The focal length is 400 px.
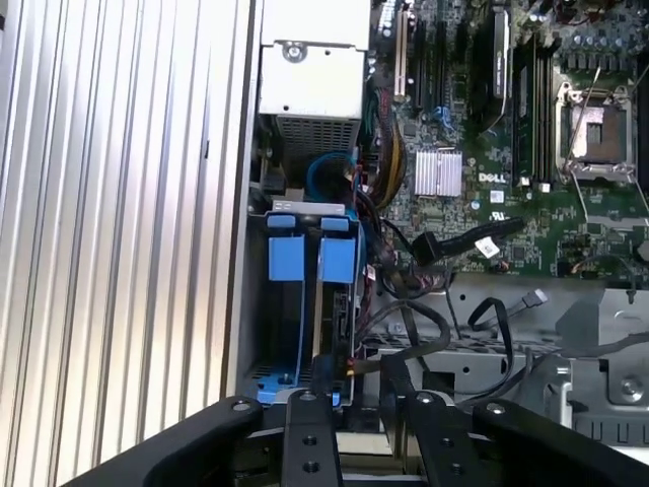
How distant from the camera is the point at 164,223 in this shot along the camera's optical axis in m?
0.405

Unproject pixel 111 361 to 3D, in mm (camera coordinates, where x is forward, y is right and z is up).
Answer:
(394, -212, -112)

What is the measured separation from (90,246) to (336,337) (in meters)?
0.295

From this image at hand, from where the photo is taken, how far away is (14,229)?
402 mm

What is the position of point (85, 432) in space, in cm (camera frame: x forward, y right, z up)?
(38.8, -23.5, -18.0)

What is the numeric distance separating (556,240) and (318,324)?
26.8 cm

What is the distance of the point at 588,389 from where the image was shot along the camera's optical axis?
0.292 metres

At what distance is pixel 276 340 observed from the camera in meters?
0.363

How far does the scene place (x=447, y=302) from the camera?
361 millimetres

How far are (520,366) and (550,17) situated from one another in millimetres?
336

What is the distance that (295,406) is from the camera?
108mm

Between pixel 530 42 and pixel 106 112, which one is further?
pixel 106 112

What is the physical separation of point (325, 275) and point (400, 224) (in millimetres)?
161

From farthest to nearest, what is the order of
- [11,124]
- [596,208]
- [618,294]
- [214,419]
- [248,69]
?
[11,124] → [596,208] → [618,294] → [248,69] → [214,419]

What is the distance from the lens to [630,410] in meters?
0.293

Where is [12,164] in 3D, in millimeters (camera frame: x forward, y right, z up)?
(406, -321, 86)

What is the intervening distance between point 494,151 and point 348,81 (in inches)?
8.20

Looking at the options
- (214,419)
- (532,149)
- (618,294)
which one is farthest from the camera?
(532,149)

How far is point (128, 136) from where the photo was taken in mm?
411

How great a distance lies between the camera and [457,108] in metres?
0.388

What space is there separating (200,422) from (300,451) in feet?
0.094

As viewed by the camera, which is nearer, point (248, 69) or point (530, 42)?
point (248, 69)

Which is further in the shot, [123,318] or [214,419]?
[123,318]
